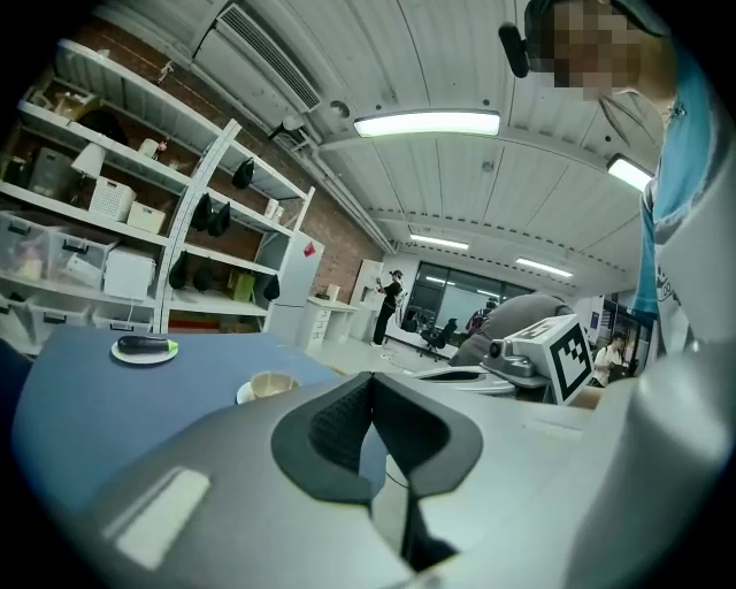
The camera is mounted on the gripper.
Q1. Using depth, how far is the spot at pixel x=477, y=255 from the spot at pixel x=296, y=278? Round it.
A1. 436 cm.

Q2. Using depth, how far is the spot at pixel x=432, y=143 from the white saucer located at x=245, y=392? Round it.
A2. 237 cm.

Q3. Using depth, how far is the spot at pixel x=369, y=182 from the spot at pixel x=246, y=235? Round it.
A3. 202 cm.

Q4. Using depth, how far is the spot at pixel x=472, y=208 from the spot at pixel x=309, y=315? Round it.
A4. 298 cm.

Q5. Does the spot at pixel x=472, y=208 or the white saucer located at x=245, y=392 sit farther from the camera?
A5. The spot at pixel x=472, y=208.

Q6. How far does the camera sit from the spot at pixel x=296, y=278? Round it.
A6. 185 cm.

Q7. How much farther than the spot at pixel x=432, y=143 is the spot at pixel x=477, y=255 from the camera? Round it.
A7. 262 cm.

Q8. Which has the lower depth value, the spot at pixel x=369, y=182 or the spot at pixel x=246, y=235?
A8. The spot at pixel x=246, y=235.

